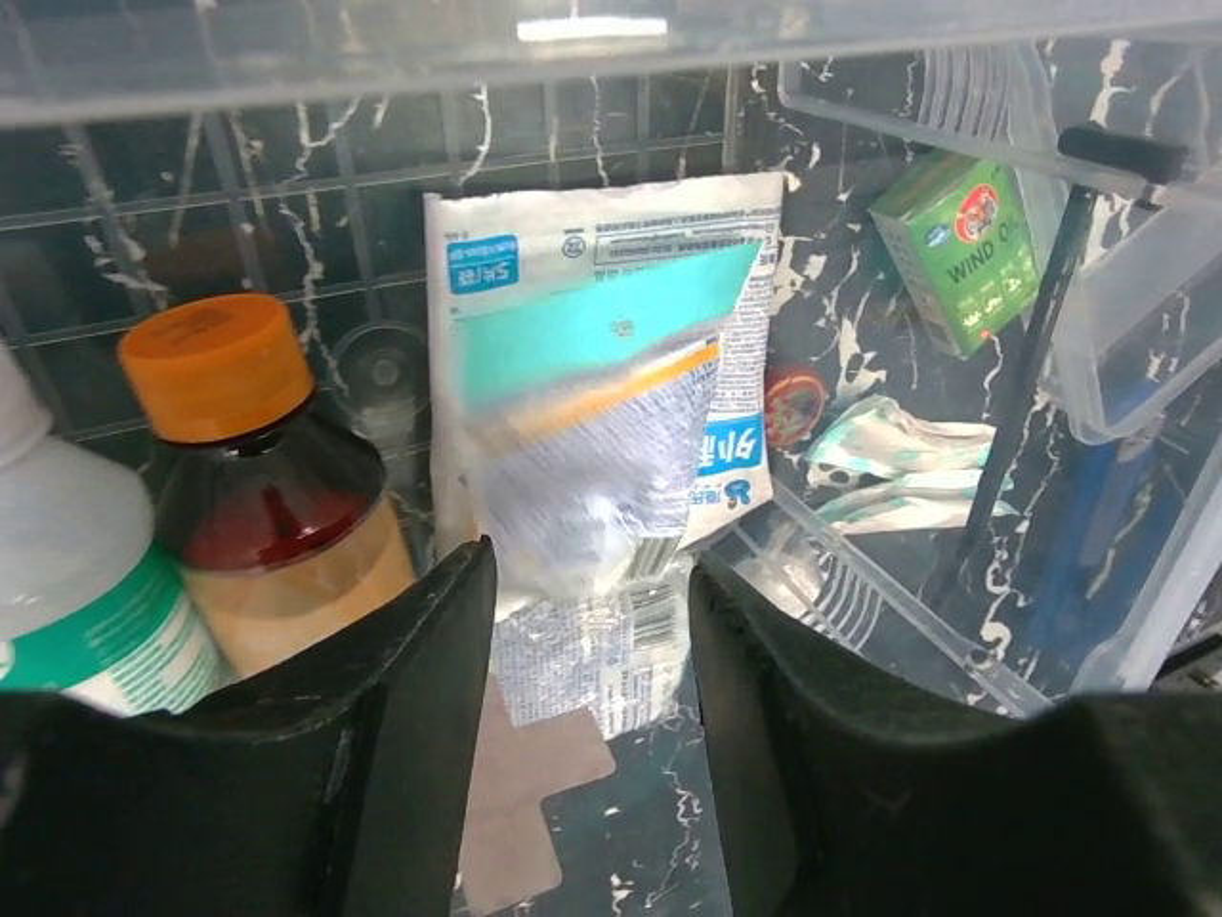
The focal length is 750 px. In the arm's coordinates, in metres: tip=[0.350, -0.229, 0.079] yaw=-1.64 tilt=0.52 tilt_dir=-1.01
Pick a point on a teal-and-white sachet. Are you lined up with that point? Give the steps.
Teal-and-white sachet: pixel (611, 383)
Where the gripper would land: (544, 494)
Gap right in the picture ≈ 0.014 m
Gap up in the picture ≈ 0.027 m
Picture right, in the arm's axes = (cos(yaw), sin(yaw)) = (cos(-1.64), sin(-1.64)) = (-0.069, -0.998)
Picture up, in the arm's axes = (-sin(yaw), cos(yaw)) = (0.998, -0.069)
Move = gap right × picture right + gap up × picture up = 0.014 × (-0.069, -0.998) + 0.027 × (0.998, -0.069) = (0.026, -0.016) m
New position = tip + move = (0.350, -0.229) + (0.026, -0.016) = (0.376, -0.245) m
Length of the move = √(0.026² + (-0.016)²) = 0.031 m
Lined up (within 0.02 m)? 0.031 ≥ 0.02, so no
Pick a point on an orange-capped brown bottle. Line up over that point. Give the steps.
Orange-capped brown bottle: pixel (258, 478)
Where the gripper would land: (544, 494)
Gap right in the picture ≈ -0.056 m
Gap up in the picture ≈ 0.022 m
Picture right, in the arm's axes = (cos(yaw), sin(yaw)) = (cos(-1.64), sin(-1.64)) = (-0.069, -0.998)
Picture up, in the arm's axes = (-sin(yaw), cos(yaw)) = (0.998, -0.069)
Move = gap right × picture right + gap up × picture up = -0.056 × (-0.069, -0.998) + 0.022 × (0.998, -0.069) = (0.026, 0.054) m
New position = tip + move = (0.350, -0.229) + (0.026, 0.054) = (0.376, -0.175) m
Length of the move = √(0.026² + 0.054²) = 0.060 m
Already lined up (within 0.02 m)? 0.060 ≥ 0.02, so no
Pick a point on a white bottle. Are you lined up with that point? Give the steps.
White bottle: pixel (75, 614)
Where the gripper would land: (544, 494)
Gap right in the picture ≈ -0.090 m
Gap up in the picture ≈ 0.006 m (as if seen from straight overhead; perspective puts the point's pixel below the landing spot)
Picture right, in the arm's axes = (cos(yaw), sin(yaw)) = (cos(-1.64), sin(-1.64)) = (-0.069, -0.998)
Picture up, in the arm's axes = (-sin(yaw), cos(yaw)) = (0.998, -0.069)
Move = gap right × picture right + gap up × picture up = -0.090 × (-0.069, -0.998) + 0.006 × (0.998, -0.069) = (0.012, 0.089) m
New position = tip + move = (0.350, -0.229) + (0.012, 0.089) = (0.362, -0.140) m
Length of the move = √(0.012² + 0.089²) = 0.090 m
Lined up (within 0.02 m)? 0.090 ≥ 0.02, so no
